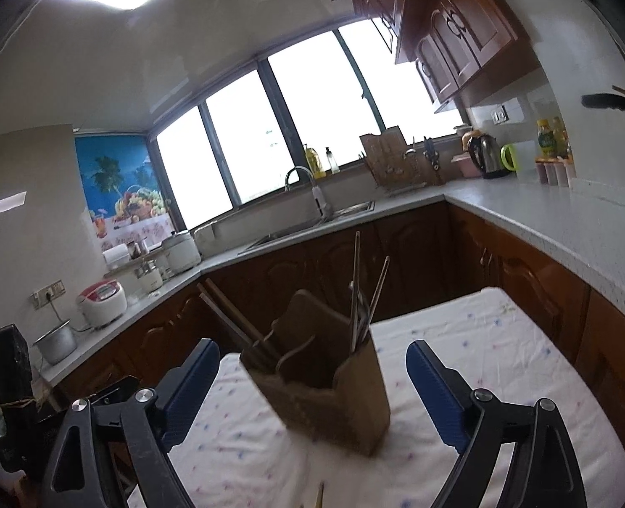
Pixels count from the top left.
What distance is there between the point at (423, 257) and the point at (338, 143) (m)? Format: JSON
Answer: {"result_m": 0.959}
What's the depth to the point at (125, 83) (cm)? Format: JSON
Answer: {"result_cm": 105.8}
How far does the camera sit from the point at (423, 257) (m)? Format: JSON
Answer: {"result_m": 1.046}
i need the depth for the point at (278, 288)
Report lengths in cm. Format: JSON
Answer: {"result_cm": 128.3}
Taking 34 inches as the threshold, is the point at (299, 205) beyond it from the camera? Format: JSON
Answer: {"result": true}
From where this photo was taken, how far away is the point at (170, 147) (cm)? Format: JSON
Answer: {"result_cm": 184.5}
